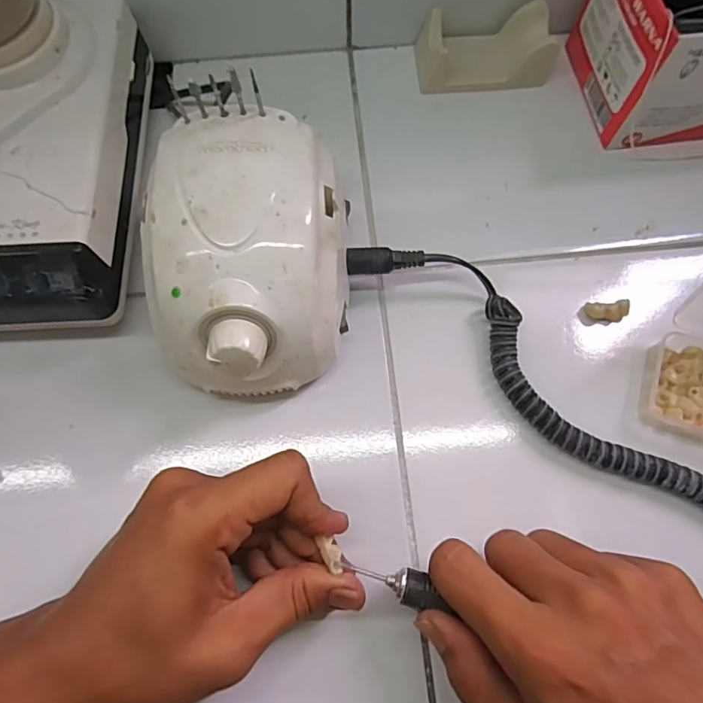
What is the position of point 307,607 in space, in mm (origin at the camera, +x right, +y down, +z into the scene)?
(-20, 114, 224)

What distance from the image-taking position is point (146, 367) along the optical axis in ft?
0.977

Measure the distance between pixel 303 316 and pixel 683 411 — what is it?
21.7cm

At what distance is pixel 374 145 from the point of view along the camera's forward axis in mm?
350

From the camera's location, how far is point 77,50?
0.282 metres

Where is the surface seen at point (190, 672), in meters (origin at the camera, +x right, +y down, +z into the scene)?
(-0.063, 0.125, 0.196)

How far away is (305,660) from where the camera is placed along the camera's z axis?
0.251m

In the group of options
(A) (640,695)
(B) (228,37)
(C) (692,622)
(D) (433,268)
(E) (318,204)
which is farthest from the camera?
(B) (228,37)

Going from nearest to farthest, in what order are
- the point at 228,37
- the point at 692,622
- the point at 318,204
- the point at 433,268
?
the point at 692,622 < the point at 318,204 < the point at 433,268 < the point at 228,37

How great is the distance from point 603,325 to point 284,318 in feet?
0.644

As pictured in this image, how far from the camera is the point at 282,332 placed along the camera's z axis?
0.248m

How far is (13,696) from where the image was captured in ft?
0.627

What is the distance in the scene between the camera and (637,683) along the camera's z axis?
17.8 centimetres

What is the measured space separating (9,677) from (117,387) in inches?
5.85

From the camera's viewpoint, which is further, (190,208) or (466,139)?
(466,139)

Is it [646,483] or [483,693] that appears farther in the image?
[646,483]

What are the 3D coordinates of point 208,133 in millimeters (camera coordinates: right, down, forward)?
(-74, -112, 256)

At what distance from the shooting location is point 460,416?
290mm

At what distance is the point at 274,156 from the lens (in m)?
0.249

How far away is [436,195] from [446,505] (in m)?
0.201

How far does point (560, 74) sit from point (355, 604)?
1.275 feet

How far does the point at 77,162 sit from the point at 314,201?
13.2cm

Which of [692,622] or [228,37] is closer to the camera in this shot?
[692,622]
